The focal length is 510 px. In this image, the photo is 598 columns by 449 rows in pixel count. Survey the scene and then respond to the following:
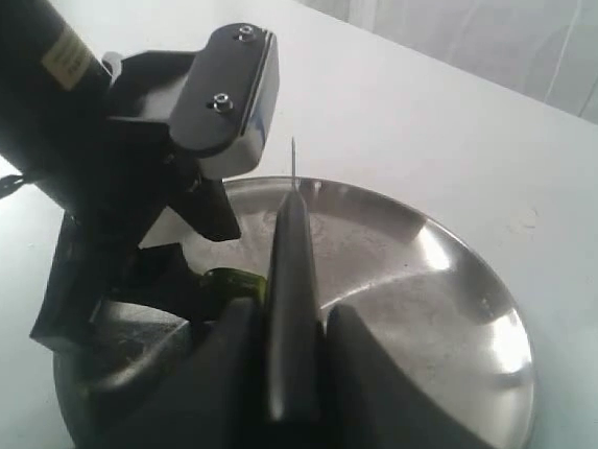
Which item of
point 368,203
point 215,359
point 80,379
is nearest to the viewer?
point 215,359

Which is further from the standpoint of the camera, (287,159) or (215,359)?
(287,159)

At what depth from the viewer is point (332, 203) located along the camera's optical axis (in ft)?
1.263

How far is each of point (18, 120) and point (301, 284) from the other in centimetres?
11.6

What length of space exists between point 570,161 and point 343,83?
26.0cm

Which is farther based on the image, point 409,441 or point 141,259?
point 141,259

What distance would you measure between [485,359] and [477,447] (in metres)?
0.246

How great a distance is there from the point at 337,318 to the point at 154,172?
0.126 metres

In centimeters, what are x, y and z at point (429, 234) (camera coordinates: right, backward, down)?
(9.2, -36.3, 0.7)

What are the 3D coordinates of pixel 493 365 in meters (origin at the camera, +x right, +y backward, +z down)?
(0.107, -0.289, 0.077)

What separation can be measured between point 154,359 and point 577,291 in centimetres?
27.1

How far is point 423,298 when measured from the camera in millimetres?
327

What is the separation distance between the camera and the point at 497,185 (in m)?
0.446

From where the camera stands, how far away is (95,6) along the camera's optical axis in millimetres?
799

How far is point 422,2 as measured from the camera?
2.472ft

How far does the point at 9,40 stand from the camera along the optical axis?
6.05 inches

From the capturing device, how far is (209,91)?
0.604 feet

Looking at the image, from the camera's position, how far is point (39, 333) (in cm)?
20.0

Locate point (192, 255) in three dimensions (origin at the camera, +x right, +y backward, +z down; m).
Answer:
(-0.070, -0.338, 0.020)

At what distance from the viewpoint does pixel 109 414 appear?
24.6 centimetres

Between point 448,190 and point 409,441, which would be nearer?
point 409,441

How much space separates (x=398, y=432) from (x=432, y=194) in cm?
37.5

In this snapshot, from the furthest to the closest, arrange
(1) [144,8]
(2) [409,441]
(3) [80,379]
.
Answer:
(1) [144,8] → (3) [80,379] → (2) [409,441]
